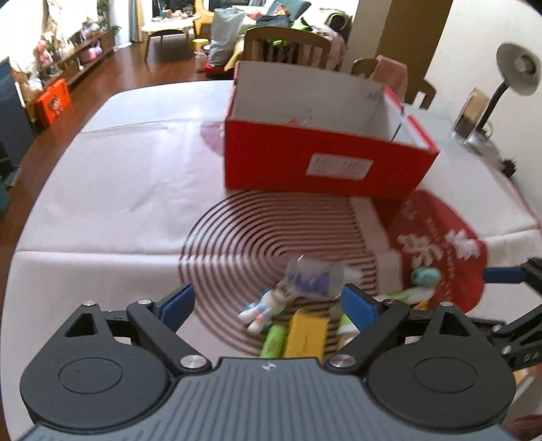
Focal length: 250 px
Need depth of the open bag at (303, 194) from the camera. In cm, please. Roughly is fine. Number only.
Open bag not found.
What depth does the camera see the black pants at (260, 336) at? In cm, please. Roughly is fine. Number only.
Not in this picture.
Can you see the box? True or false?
True.
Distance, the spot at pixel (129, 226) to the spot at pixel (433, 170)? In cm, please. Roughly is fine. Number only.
54
